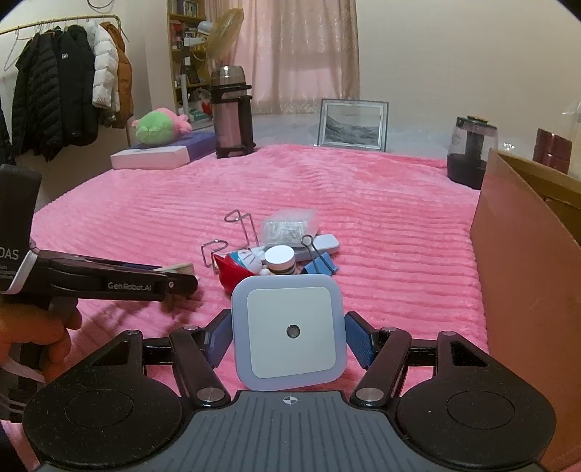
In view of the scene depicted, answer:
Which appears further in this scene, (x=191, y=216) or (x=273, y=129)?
(x=273, y=129)

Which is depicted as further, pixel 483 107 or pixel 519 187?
pixel 483 107

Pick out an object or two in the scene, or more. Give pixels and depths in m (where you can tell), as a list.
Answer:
- open cardboard box (527, 272)
- square white night light (289, 358): 0.119 m
- small white jar (279, 260): 0.270 m
- blue binder clip (320, 265): 0.284 m

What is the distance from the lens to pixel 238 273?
0.243 m

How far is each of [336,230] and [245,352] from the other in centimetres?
26.5

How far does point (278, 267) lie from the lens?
0.881 ft

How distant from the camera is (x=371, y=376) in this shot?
64 millimetres

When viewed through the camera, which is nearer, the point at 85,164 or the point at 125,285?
the point at 125,285

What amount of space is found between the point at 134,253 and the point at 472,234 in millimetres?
467

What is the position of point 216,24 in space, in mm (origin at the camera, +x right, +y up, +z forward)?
(-501, 1544, 1333)

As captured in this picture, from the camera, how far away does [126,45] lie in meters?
1.207

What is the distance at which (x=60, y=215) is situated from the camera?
508 millimetres

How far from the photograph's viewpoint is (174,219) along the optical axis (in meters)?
0.431

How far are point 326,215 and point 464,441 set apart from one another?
14.60 inches

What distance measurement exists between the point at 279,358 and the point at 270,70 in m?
2.317

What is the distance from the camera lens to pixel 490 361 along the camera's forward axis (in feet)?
0.198

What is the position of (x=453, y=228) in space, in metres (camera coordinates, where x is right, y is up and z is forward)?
(0.231, 0.031, 0.334)

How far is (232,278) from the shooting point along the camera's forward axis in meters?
0.247
